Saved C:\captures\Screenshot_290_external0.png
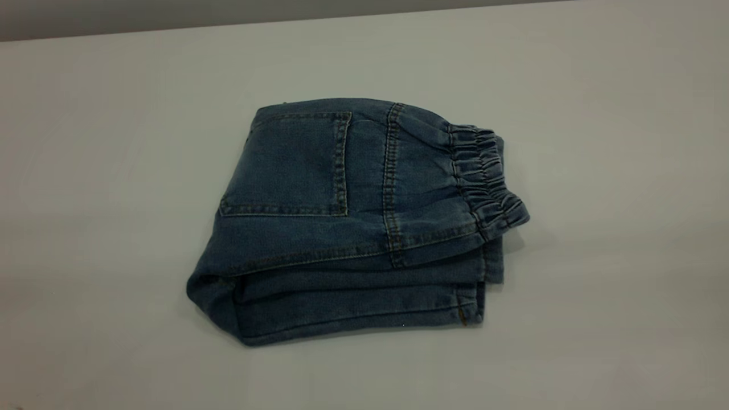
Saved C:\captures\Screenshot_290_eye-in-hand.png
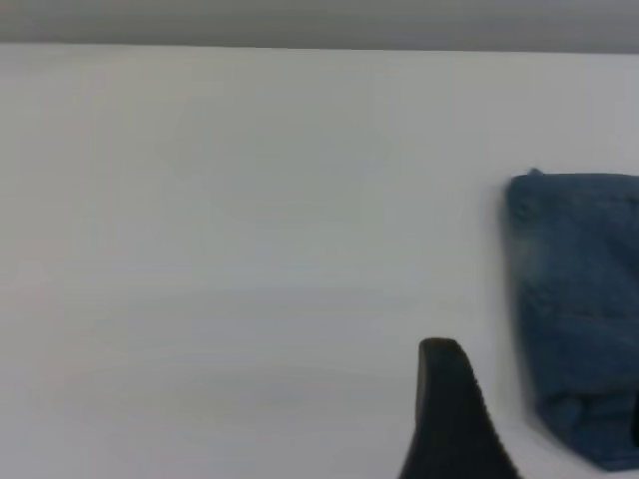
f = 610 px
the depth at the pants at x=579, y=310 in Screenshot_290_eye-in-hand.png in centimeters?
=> 51
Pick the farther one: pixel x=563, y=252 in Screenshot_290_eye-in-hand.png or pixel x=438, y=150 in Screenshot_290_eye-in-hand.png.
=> pixel x=438, y=150 in Screenshot_290_eye-in-hand.png
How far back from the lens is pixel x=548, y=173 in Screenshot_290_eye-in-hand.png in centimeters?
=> 62
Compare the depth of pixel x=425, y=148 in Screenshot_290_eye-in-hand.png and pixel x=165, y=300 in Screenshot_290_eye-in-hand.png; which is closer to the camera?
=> pixel x=165, y=300 in Screenshot_290_eye-in-hand.png
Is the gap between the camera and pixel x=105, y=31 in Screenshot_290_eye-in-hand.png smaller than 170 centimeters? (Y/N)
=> Y
